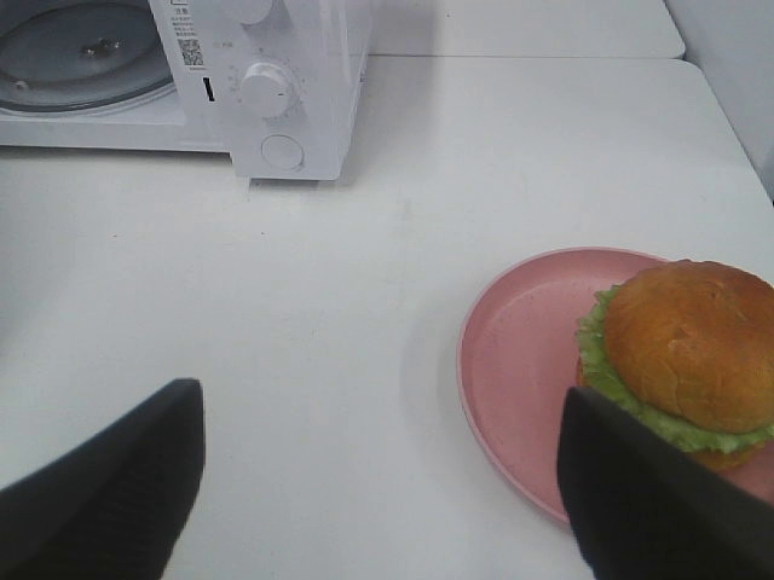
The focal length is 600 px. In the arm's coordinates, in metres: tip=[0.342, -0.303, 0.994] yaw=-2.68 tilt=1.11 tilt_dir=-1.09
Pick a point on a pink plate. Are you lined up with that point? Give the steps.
Pink plate: at (520, 351)
Spot straight below the gripper: below the image
Error right in the image ~ 0.086 m
Error up in the image ~ 0.172 m
Image right, in the arm's axes = (cos(yaw), sin(yaw)) = (cos(-2.68), sin(-2.68)) = (-0.895, -0.445)
Image up, in the arm's axes = (-sin(yaw), cos(yaw)) = (0.445, -0.895)
Move = error right * image right + error up * image up = 0.086 * (-0.895, -0.445) + 0.172 * (0.445, -0.895) = (0.000, -0.192) m
Goal = tip + move = (0.342, -0.303) + (0.000, -0.192) = (0.342, -0.495) m
Distance to move = sqrt(0.000**2 + (-0.192)**2) = 0.192 m
Lined up (within 0.02 m)? 0.192 >= 0.02, so no
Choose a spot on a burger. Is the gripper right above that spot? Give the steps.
Burger: at (688, 351)
Spot straight below the gripper: below the image
Error right in the image ~ 0.129 m
Error up in the image ~ 0.094 m
Image right, in the arm's axes = (cos(yaw), sin(yaw)) = (cos(-2.68), sin(-2.68)) = (-0.895, -0.445)
Image up, in the arm's axes = (-sin(yaw), cos(yaw)) = (0.445, -0.895)
Move = error right * image right + error up * image up = 0.129 * (-0.895, -0.445) + 0.094 * (0.445, -0.895) = (-0.074, -0.142) m
Goal = tip + move = (0.342, -0.303) + (-0.074, -0.142) = (0.268, -0.445) m
Distance to move = sqrt((-0.074)**2 + (-0.142)**2) = 0.160 m
Lined up (within 0.02 m)? 0.160 >= 0.02, so no
